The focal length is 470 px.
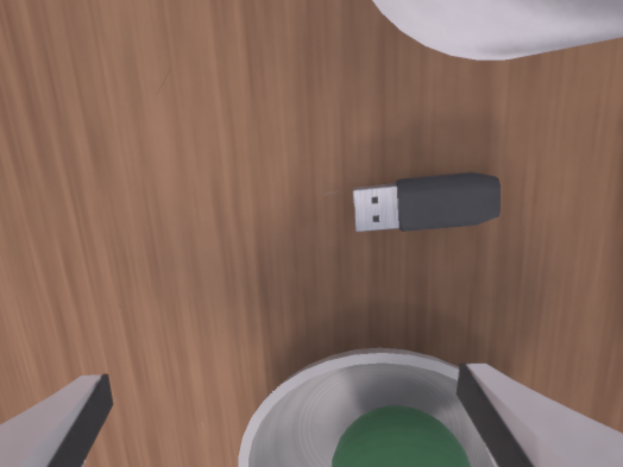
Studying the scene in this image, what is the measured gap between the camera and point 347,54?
126 mm

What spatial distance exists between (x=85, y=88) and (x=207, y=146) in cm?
3.9

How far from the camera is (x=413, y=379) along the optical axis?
14.7cm

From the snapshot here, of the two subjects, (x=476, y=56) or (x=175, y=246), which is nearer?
(x=476, y=56)

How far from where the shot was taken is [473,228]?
0.450ft

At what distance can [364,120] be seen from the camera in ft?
0.43

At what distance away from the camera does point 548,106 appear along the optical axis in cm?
12.7

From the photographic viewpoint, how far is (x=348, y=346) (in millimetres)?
151

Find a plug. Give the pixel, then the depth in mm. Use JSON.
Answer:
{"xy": [428, 202], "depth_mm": 126}

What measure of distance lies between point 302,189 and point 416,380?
7.0 cm

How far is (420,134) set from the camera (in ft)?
0.43

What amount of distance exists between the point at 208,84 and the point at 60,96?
1.75 inches

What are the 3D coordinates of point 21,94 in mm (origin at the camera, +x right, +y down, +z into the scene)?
(-85, -41, 134)

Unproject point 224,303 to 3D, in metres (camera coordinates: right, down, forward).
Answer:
(-0.028, 0.023, 0.149)

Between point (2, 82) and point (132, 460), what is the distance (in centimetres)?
13.6

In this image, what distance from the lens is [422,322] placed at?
14.7 centimetres

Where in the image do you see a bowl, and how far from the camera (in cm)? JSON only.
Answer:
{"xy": [316, 424], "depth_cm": 15.6}
